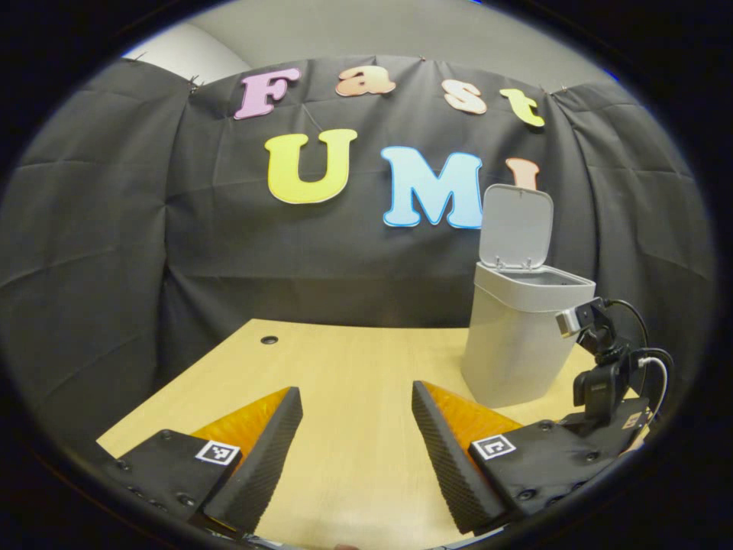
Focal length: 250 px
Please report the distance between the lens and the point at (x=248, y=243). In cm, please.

80.3 centimeters.

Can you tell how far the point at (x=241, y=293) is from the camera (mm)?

840 millimeters.

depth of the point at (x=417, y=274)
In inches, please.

32.4 inches.

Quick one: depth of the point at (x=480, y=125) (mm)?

721 millimeters.

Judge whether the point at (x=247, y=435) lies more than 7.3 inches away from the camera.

No.

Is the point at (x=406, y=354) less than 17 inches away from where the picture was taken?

No.

